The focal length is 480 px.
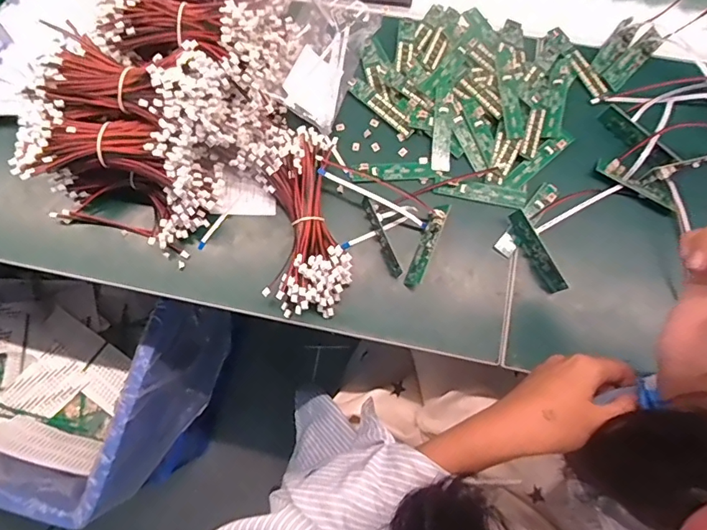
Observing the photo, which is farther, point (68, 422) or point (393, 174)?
point (68, 422)

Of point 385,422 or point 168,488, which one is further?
point 168,488

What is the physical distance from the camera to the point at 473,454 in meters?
0.34

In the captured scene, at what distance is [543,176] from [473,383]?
22.2 cm

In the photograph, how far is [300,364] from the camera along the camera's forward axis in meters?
1.01

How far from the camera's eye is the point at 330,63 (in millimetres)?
501

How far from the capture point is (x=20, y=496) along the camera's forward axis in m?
0.53

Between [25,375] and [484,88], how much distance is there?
2.416ft

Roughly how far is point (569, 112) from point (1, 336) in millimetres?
805

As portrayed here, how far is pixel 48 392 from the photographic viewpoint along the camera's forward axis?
2.233ft

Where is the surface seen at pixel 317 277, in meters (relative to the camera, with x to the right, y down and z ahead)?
(-0.032, 0.011, 0.424)

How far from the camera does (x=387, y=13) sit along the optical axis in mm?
523

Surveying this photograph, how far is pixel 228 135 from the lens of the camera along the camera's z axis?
1.416ft

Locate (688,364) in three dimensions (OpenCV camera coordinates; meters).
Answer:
(0.202, 0.060, 0.314)

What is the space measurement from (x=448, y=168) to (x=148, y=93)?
0.29 m

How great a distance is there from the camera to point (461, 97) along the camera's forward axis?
19.45 inches

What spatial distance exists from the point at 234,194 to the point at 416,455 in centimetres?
29.0

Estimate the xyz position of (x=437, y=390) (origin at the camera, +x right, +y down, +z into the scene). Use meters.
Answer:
(0.092, 0.140, 0.551)

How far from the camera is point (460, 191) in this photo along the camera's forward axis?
0.48 metres

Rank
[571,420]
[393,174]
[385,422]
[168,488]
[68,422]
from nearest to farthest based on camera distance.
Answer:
[571,420], [393,174], [385,422], [68,422], [168,488]

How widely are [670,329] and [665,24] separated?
118.9cm

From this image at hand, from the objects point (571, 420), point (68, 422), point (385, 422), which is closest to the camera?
point (571, 420)

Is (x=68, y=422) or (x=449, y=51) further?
(x=68, y=422)
